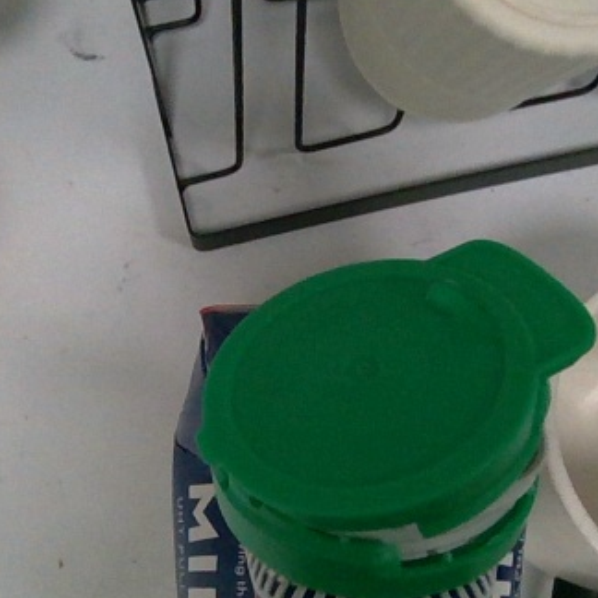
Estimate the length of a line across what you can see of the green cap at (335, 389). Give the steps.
Actual span ≈ 2.9 cm
Edge pixels: (222, 347), (528, 462)
Apparent span = √((528 − 222)² + (462 − 347)²) = 327 px
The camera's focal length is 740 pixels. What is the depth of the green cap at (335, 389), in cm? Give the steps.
Depth = focal length × actual span / apparent span = 740 × 2.9 / 327 = 6.6 cm
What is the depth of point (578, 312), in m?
0.072
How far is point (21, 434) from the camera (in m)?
0.276
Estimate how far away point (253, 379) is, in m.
0.066
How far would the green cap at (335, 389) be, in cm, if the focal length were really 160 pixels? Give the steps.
Depth = focal length × actual span / apparent span = 160 × 2.9 / 327 = 1.4 cm
